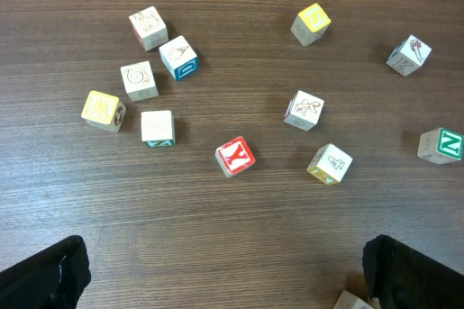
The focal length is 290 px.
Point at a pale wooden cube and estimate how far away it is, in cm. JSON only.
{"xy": [409, 55], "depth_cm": 33.7}
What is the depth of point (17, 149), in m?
0.302
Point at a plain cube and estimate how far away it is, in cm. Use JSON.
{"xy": [179, 57], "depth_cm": 30.9}
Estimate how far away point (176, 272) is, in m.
0.290
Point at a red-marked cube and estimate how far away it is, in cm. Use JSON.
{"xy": [233, 154], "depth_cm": 29.1}
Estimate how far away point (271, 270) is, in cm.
29.9
